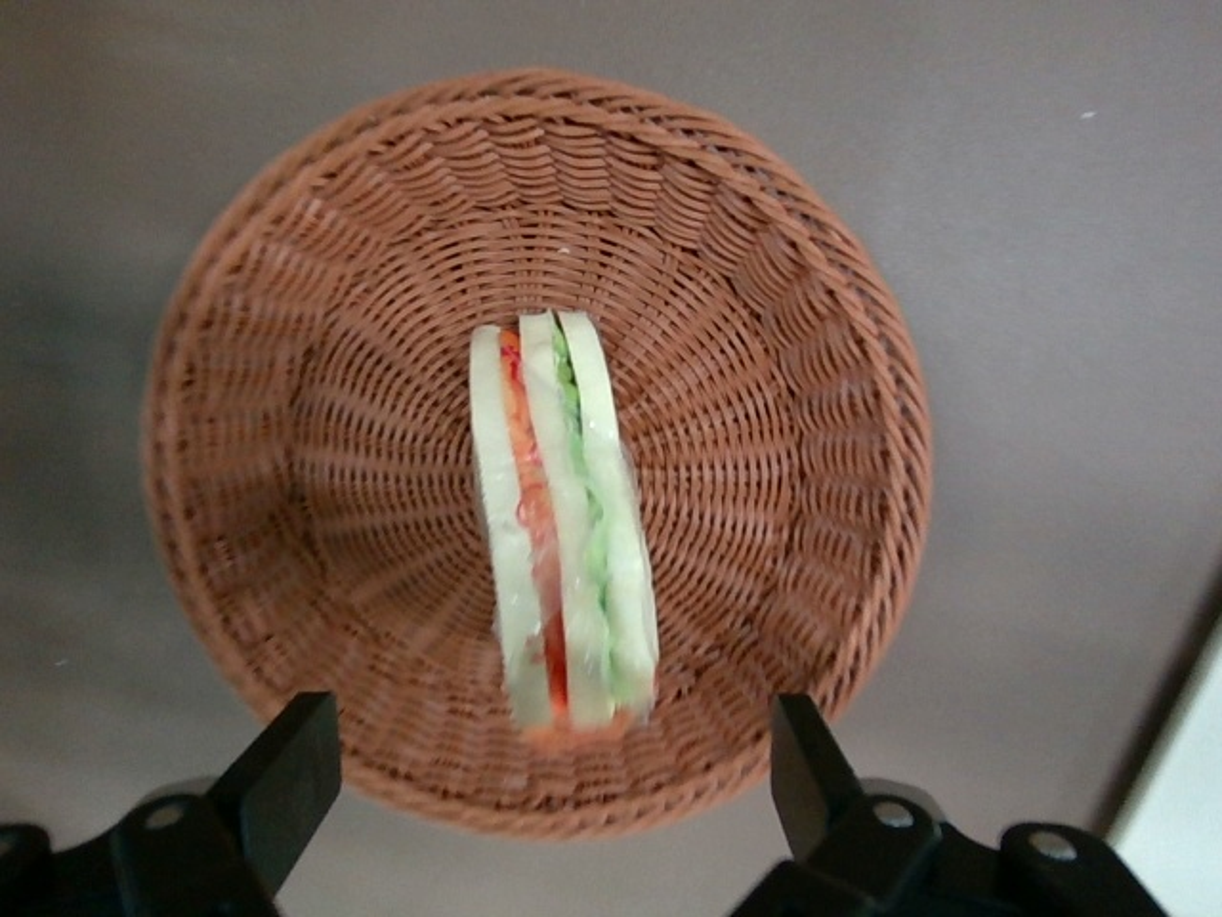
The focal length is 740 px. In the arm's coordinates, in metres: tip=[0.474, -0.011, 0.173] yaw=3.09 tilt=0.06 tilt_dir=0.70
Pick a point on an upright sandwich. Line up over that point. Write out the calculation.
Upright sandwich: pixel (564, 526)
Where the gripper would land: (584, 597)
Error right in the image ≈ -0.008 m
Error up in the image ≈ 0.019 m
Image right, in the arm's axes = (cos(yaw), sin(yaw)) = (cos(3.09), sin(3.09)) = (-0.999, 0.052)
Image up, in the arm's axes = (-sin(yaw), cos(yaw)) = (-0.052, -0.999)
Move = error right × image right + error up × image up = -0.008 × (-0.999, 0.052) + 0.019 × (-0.052, -0.999) = (0.007, -0.019) m
New position = tip + move = (0.474, -0.011) + (0.007, -0.019) = (0.481, -0.030) m
Distance to move = √(0.007² + (-0.019)²) = 0.02025 m
Lined up already (within 0.02 m)? 0.02025 ≥ 0.02, so no
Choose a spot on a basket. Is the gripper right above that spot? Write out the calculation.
Basket: pixel (287, 383)
Where the gripper would land: (584, 597)
Error right in the image ≈ -0.131 m
Error up in the image ≈ 0.057 m
Image right, in the arm's axes = (cos(yaw), sin(yaw)) = (cos(3.09), sin(3.09)) = (-0.999, 0.052)
Image up, in the arm's axes = (-sin(yaw), cos(yaw)) = (-0.052, -0.999)
Move = error right × image right + error up × image up = -0.131 × (-0.999, 0.052) + 0.057 × (-0.052, -0.999) = (0.128, -0.064) m
New position = tip + move = (0.474, -0.011) + (0.128, -0.064) = (0.602, -0.075) m
Distance to move = √(0.128² + (-0.064)²) = 0.143 m
Lined up (within 0.02 m)? 0.143 ≥ 0.02, so no
